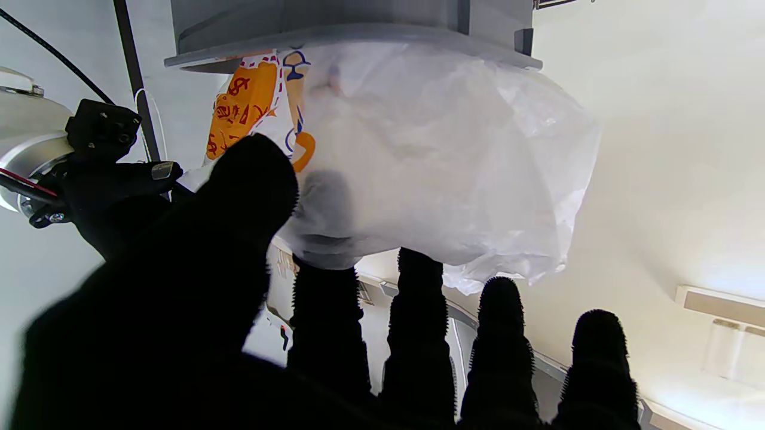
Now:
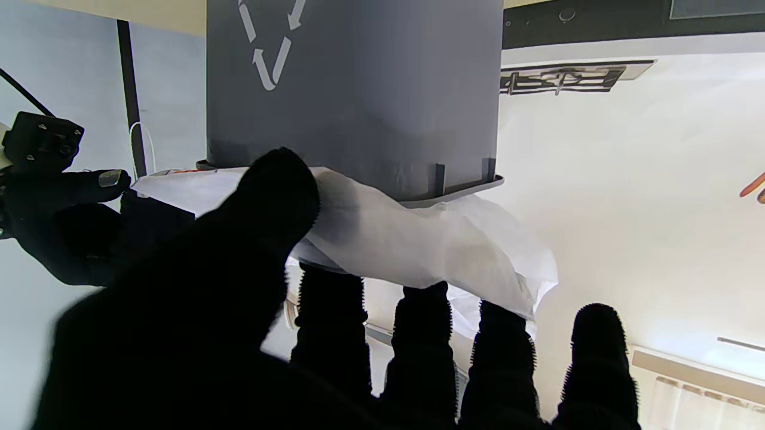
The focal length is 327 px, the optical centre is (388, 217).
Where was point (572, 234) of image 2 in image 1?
[613, 167]
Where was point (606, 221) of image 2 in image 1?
[653, 148]
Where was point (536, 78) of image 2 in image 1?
out of view
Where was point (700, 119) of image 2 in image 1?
out of view
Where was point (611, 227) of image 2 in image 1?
[660, 155]
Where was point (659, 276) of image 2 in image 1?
[718, 206]
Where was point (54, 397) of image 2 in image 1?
on the gripper
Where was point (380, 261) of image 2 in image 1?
moved
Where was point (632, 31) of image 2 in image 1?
out of view
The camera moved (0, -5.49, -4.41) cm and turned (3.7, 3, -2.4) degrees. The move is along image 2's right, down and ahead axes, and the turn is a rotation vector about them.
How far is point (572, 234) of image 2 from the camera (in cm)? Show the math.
Same point in image 1: (613, 167)
Lens distortion: small
Without the rotation = (613, 167) rotated by (-3.7, -3, 2.4) degrees = (589, 198)
Shift in y = 198 - 234 = -36 px
Pixels from centre = 198 - 217 = -19 px
Depth = (focal length * move down - pixels from centre * move ahead) / shift = (327 * (-5.49) - (-19) * (-4.41)) / (-36) = (-1795.23 - 83.79) / (-36) = -1879.02 / (-36) = 52.2 cm
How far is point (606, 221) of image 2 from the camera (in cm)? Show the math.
Same point in image 1: (653, 148)
Lens distortion: small
Without the rotation = (653, 148) rotated by (-3.7, -3, 2.4) degrees = (625, 182)
Shift in y = 182 - 221 = -39 px
Pixels from centre = 182 - 217 = -35 px
Depth = (focal length * move down - pixels from centre * move ahead) / shift = (327 * (-5.49) - (-35) * (-4.41)) / (-39) = (-1795.23 - 154.35) / (-39) = -1949.58 / (-39) = 50.0 cm
